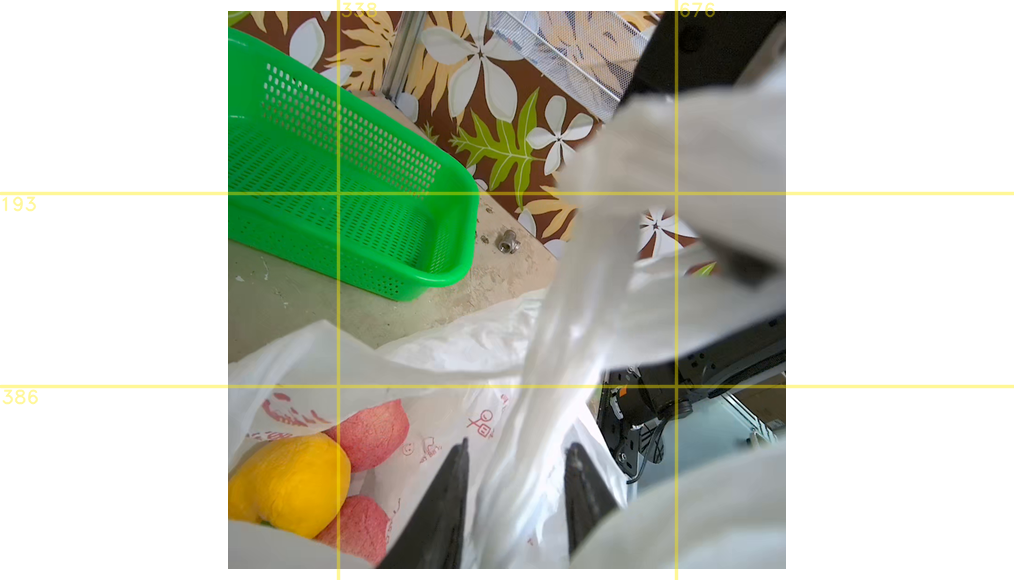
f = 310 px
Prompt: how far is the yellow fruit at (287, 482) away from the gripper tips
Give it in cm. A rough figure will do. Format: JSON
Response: {"answer_cm": 19}

